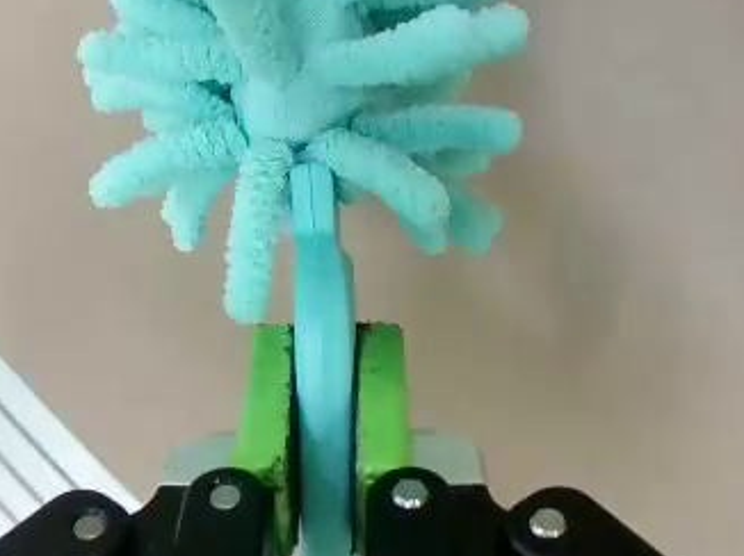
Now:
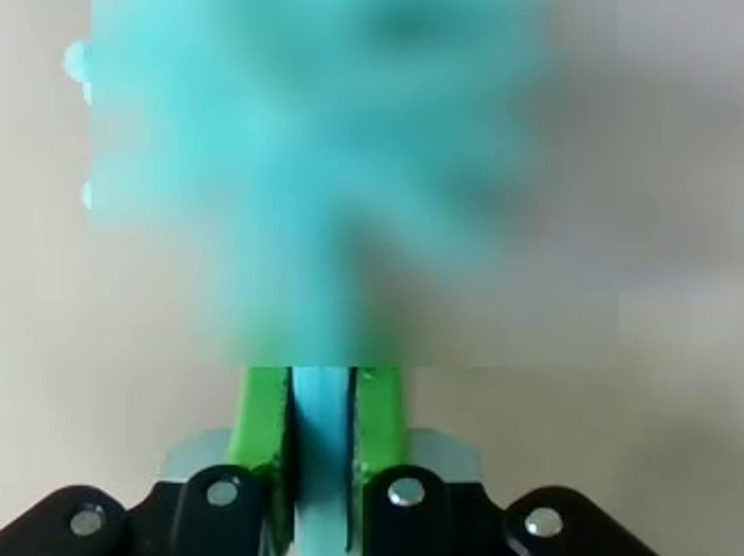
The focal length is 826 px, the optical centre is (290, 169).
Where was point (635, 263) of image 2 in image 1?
out of view
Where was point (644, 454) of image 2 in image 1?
out of view
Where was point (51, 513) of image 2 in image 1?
on the gripper
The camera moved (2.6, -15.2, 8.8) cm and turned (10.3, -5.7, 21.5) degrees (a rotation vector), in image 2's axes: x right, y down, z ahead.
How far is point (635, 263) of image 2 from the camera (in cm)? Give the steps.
In image 1: out of view, so can't triangulate
Depth by eye ≈ 15.9 cm
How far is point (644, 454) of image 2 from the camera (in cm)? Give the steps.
In image 1: out of view, so can't triangulate
Depth by eye ≈ 15.8 cm
